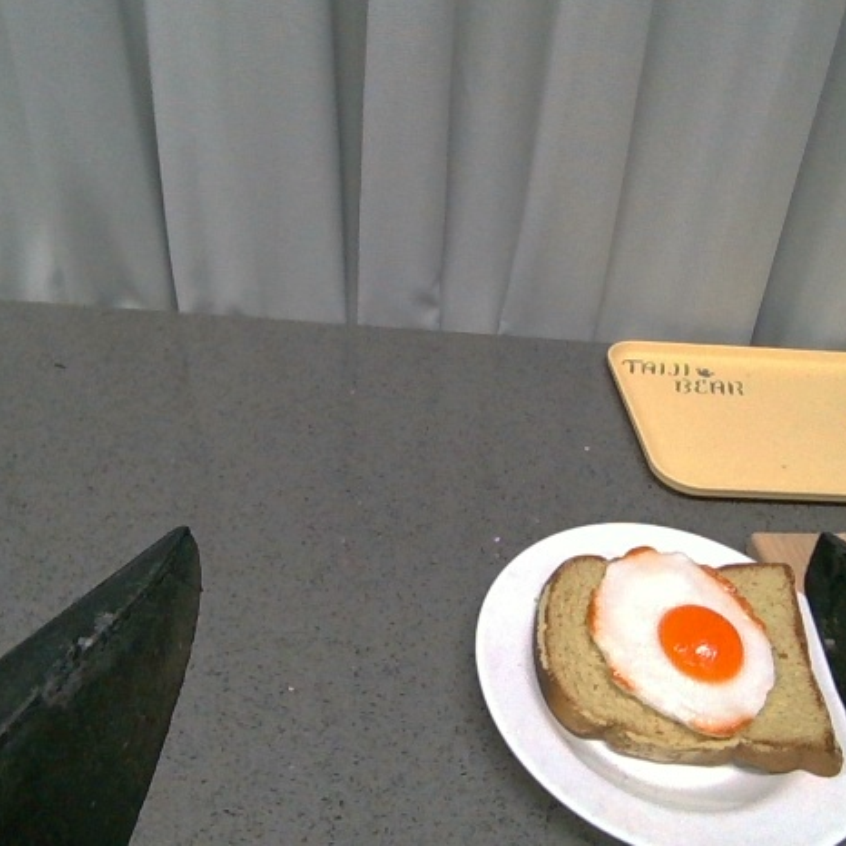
wrist image vertical delta from the gripper axis to the plate at (643, 801): 23.9 cm down
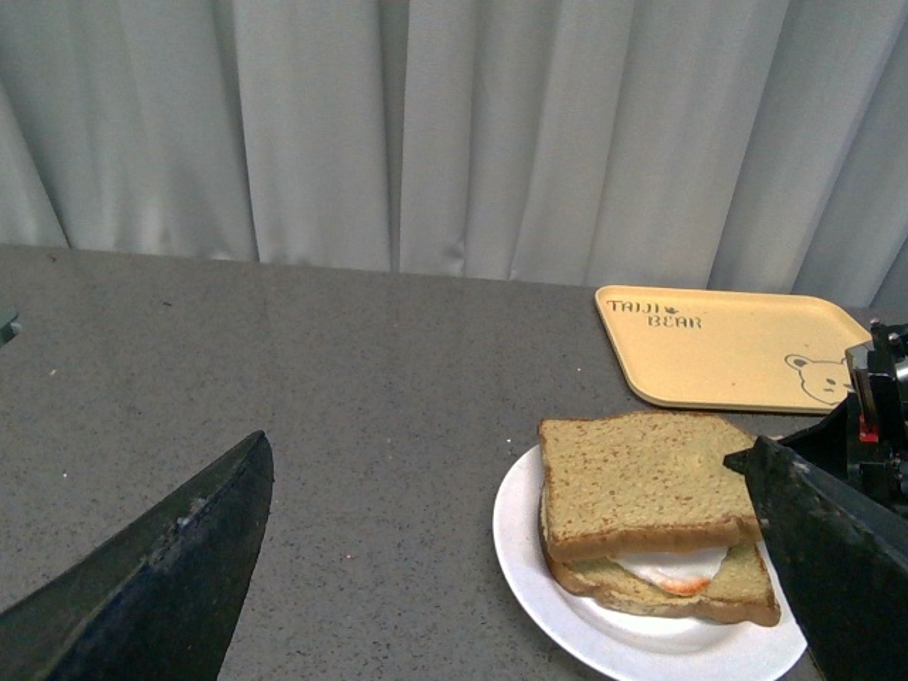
wrist image vertical delta from the gripper axis to the plate at (626, 646): 23.4 cm down
